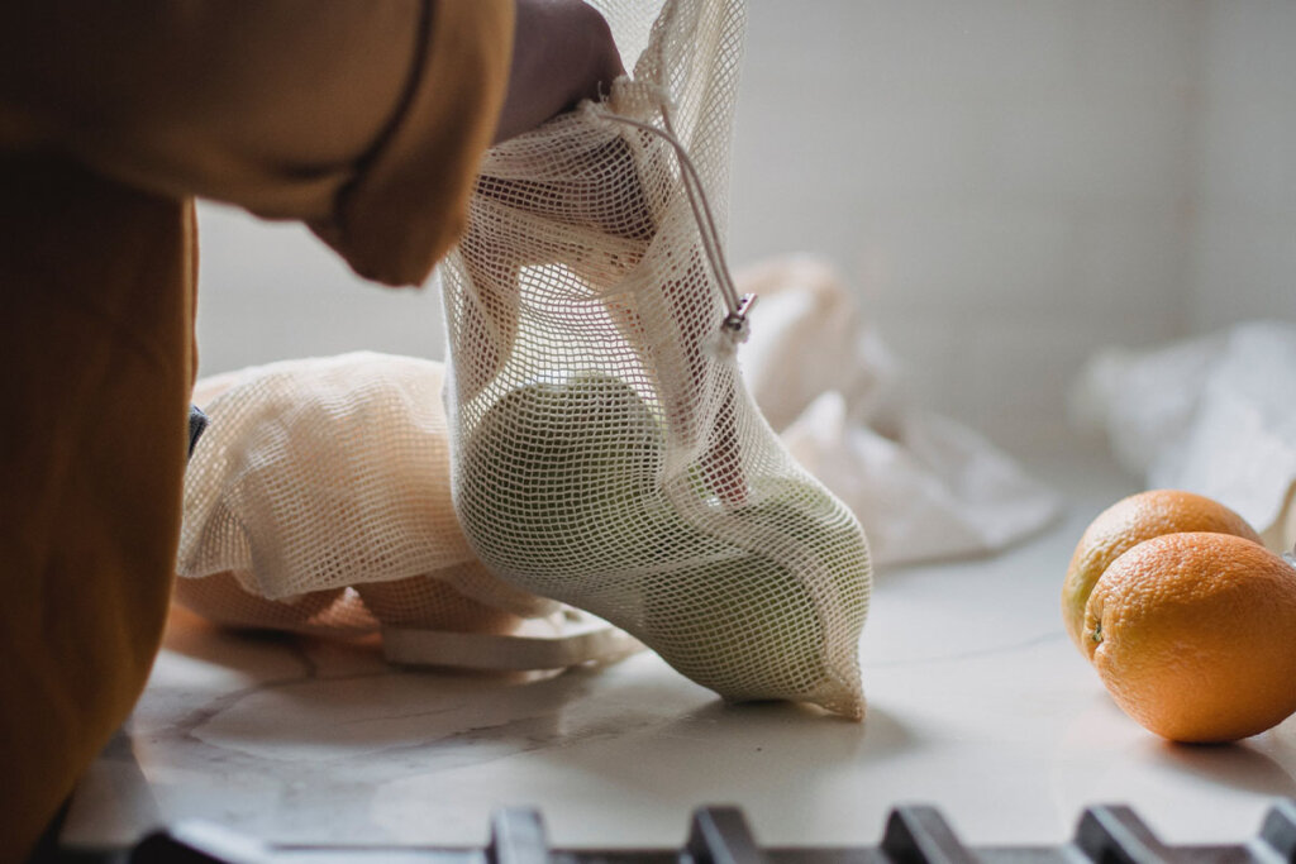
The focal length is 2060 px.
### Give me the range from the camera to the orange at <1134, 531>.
Approximately 78.7 cm.

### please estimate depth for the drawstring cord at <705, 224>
Close to 71.3 cm.

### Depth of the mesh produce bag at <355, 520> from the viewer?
About 80.2 cm from the camera.

